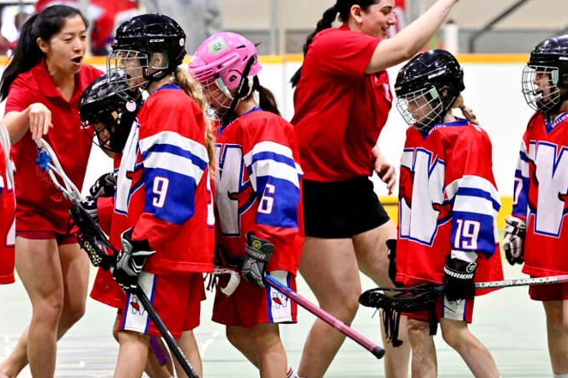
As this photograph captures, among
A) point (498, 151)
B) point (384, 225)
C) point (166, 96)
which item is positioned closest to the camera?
point (166, 96)

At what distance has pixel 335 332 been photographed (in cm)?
915

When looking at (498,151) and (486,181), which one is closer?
(486,181)

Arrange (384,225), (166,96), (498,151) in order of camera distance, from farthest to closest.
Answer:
(498,151) → (384,225) → (166,96)

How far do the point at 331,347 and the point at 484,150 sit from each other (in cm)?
109

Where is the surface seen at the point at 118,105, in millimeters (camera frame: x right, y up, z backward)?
(-553, 279, -8563)

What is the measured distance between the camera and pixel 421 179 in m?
8.66

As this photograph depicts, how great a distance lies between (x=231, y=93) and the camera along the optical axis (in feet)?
28.2

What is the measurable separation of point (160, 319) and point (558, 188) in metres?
1.66

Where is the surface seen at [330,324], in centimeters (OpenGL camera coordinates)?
(16, -45, -856)

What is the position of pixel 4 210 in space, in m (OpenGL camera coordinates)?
(-0.91, -0.07, -8.32)

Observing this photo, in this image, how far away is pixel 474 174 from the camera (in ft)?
27.5

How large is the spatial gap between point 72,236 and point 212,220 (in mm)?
1258

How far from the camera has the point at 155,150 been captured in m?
7.87

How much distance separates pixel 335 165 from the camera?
30.8 feet

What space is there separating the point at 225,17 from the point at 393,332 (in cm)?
1396

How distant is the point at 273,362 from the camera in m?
8.48

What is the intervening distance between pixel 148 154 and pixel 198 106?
31 centimetres

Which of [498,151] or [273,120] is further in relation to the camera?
[498,151]

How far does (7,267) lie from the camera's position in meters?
8.36

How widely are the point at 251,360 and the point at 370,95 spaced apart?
1177mm

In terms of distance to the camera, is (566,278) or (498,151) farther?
(498,151)

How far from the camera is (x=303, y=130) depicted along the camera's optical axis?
9.39 metres
